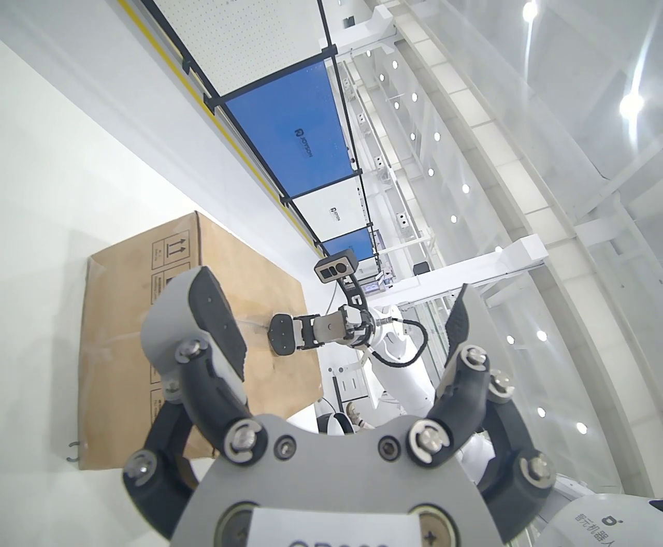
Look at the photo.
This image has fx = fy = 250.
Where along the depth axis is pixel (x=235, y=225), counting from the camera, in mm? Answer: Roughly 2022 mm from the viewpoint.
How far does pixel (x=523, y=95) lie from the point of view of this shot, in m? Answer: That's 3.980 m.
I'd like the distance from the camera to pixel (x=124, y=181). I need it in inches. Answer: Roughly 14.6 in.
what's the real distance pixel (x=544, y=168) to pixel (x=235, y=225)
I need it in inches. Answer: 205.4 in or so.
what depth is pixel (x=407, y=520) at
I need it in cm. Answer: The depth is 4.4 cm.
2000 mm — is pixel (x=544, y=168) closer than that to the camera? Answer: no
